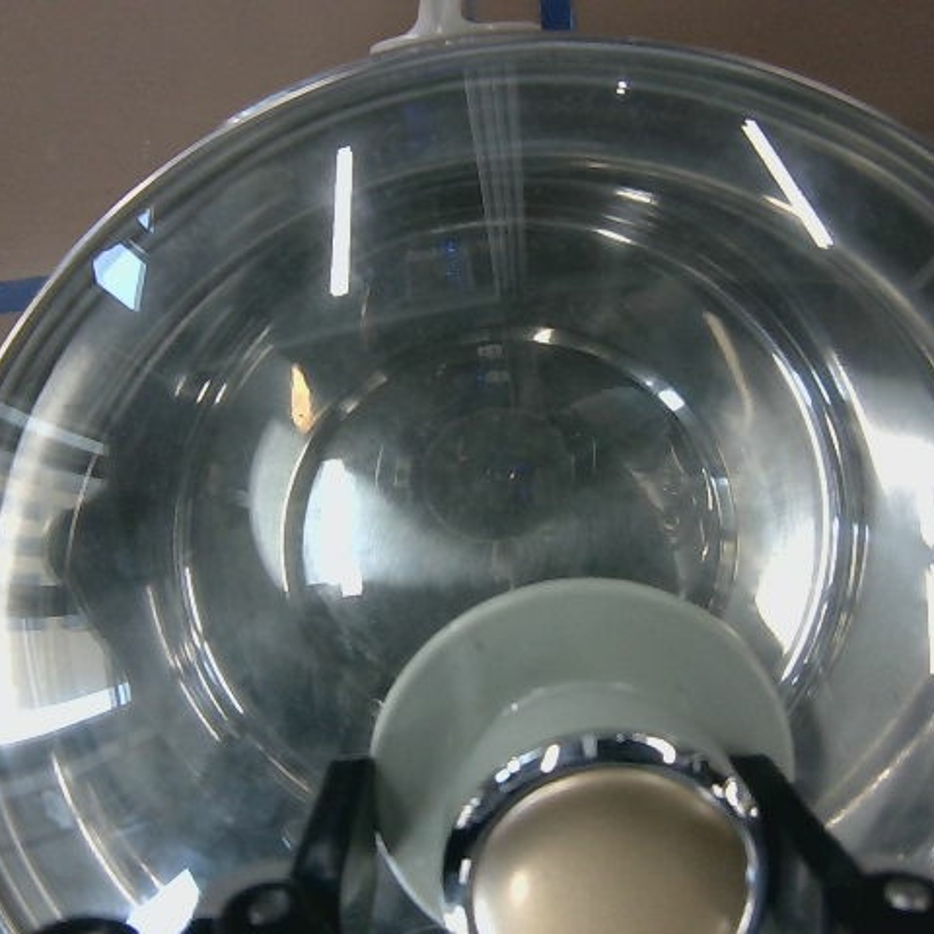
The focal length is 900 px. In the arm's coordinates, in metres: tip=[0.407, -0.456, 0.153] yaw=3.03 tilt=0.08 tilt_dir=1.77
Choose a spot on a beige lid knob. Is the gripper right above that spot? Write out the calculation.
Beige lid knob: pixel (617, 847)
Going straight down, the gripper lands at: (511, 593)
Error right in the picture ≈ 0.005 m
Error up in the picture ≈ 0.015 m (measured in the arm's xy plane; from this camera angle, the point appears below the landing spot)
Picture right, in the arm's axes = (cos(yaw), sin(yaw)) = (cos(3.03), sin(3.03)) = (-0.994, 0.111)
Picture up, in the arm's axes = (-sin(yaw), cos(yaw)) = (-0.111, -0.994)
Move = error right × picture right + error up × picture up = 0.005 × (-0.994, 0.111) + 0.015 × (-0.111, -0.994) = (-0.007, -0.014) m
New position = tip + move = (0.407, -0.456) + (-0.007, -0.014) = (0.400, -0.470) m
Distance to move = √((-0.007)² + (-0.014)²) = 0.016 m
Lined up (within 0.02 m)? 0.016 < 0.02, so yes
